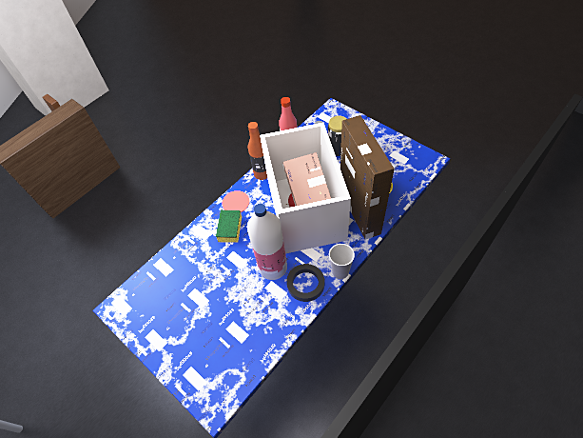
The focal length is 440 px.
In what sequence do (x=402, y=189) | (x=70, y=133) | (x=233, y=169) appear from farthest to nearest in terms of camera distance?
1. (x=233, y=169)
2. (x=70, y=133)
3. (x=402, y=189)

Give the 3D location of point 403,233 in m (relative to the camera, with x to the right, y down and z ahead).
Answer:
(0.574, 0.075, 2.220)

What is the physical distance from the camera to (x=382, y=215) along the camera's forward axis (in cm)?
127.0

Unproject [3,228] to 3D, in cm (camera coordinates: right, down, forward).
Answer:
(-159.8, 5.0, 241.6)

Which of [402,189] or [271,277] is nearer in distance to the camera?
[271,277]

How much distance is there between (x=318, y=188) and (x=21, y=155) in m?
1.603

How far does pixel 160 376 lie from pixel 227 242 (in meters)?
0.436

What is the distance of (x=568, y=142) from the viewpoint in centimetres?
247.7

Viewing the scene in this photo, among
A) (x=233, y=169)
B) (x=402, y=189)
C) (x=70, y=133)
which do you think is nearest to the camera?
(x=402, y=189)

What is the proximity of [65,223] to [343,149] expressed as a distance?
1.816m

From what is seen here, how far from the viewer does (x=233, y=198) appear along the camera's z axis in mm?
1475

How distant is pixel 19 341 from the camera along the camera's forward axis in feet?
6.700

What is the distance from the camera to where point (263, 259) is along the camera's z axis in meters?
1.197

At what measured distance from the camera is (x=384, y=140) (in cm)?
157.9

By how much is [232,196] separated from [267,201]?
12.3cm

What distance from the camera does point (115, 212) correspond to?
95.32 inches

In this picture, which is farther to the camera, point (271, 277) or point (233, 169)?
point (233, 169)

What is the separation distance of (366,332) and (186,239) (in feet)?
3.205

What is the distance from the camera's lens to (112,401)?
1.863 metres

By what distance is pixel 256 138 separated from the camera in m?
1.369

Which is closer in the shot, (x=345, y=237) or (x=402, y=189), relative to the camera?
(x=345, y=237)

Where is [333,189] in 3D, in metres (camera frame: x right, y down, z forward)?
(0.129, -0.092, 1.341)

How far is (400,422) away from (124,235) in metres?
1.631
